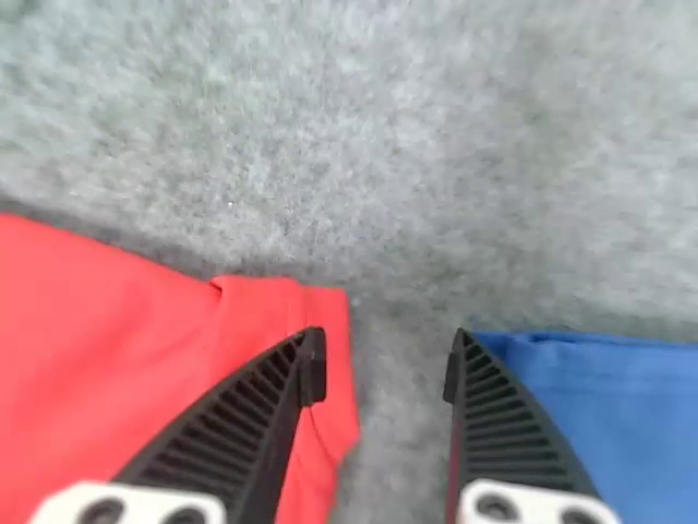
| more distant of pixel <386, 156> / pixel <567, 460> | Pixel <386, 156> |
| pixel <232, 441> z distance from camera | 9.1 cm |
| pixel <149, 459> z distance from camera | 8.1 cm |
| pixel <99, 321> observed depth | 14.6 cm |
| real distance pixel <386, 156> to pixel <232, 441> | 12.1 cm |
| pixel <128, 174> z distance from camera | 16.4 cm |
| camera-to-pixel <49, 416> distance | 14.6 cm |
